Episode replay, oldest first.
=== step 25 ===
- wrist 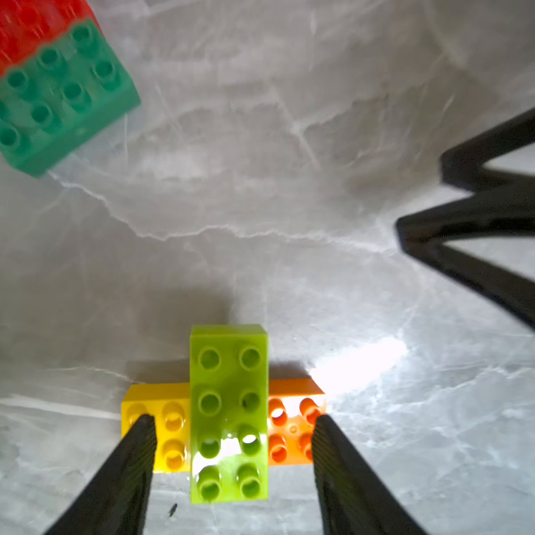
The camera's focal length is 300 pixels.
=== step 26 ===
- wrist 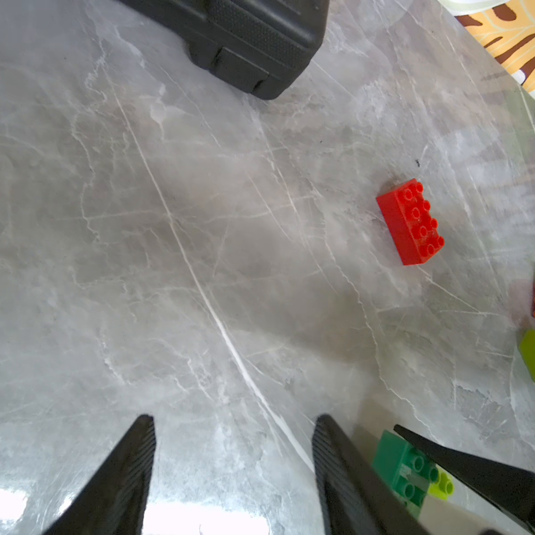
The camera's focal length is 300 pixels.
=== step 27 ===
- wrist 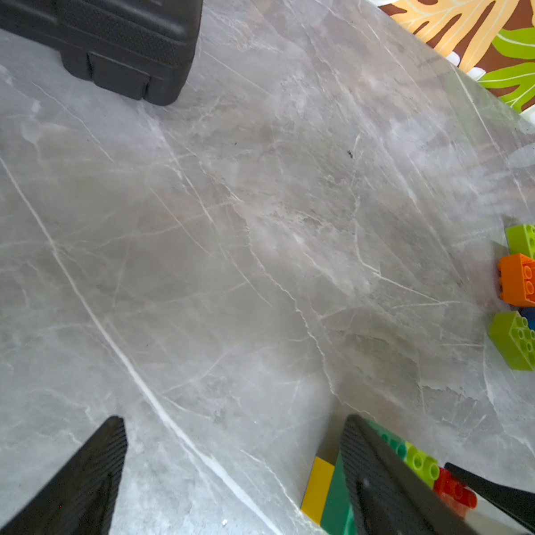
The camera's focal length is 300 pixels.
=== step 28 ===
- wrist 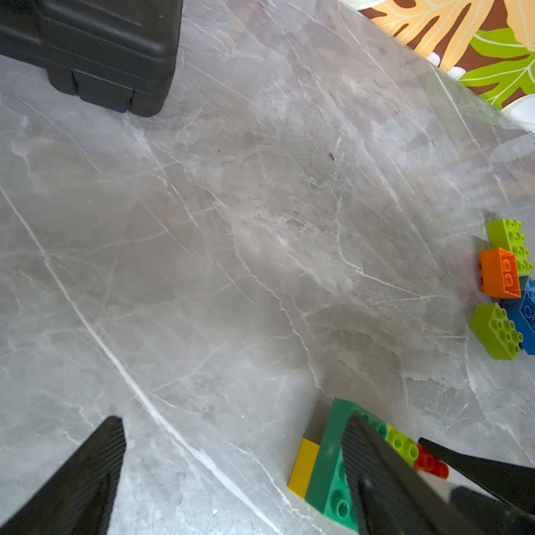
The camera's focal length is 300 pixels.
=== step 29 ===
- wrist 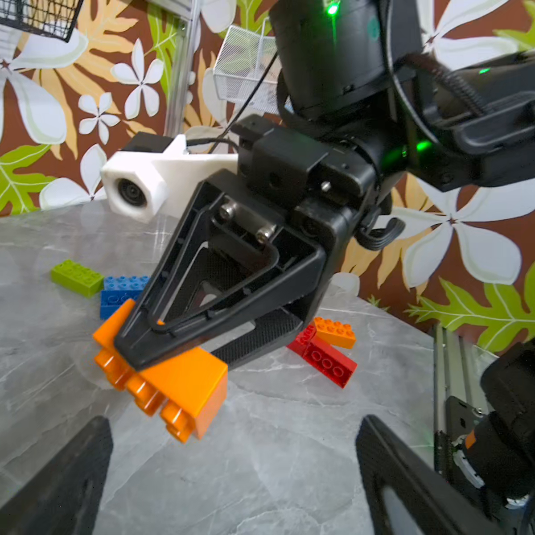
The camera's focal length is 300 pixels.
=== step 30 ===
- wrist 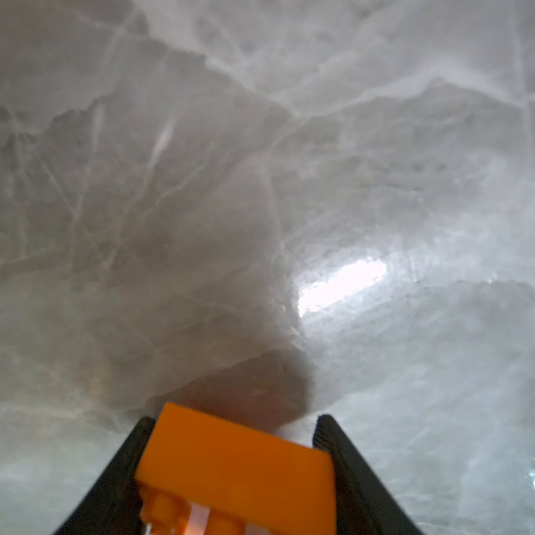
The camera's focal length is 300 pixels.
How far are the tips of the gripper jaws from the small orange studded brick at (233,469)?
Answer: 2.6 cm, roughly.
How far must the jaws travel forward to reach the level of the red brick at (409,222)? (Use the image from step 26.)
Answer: 18.1 cm or so.
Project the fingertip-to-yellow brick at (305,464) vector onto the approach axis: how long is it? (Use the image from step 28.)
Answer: Estimated 6.4 cm.
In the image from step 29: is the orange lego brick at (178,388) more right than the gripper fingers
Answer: No.
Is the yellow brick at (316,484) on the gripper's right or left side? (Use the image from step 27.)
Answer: Confirmed: right.
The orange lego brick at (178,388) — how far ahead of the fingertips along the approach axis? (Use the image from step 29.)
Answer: 3.1 cm or so.
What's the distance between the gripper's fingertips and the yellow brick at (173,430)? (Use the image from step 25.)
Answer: Estimated at 5.1 cm.
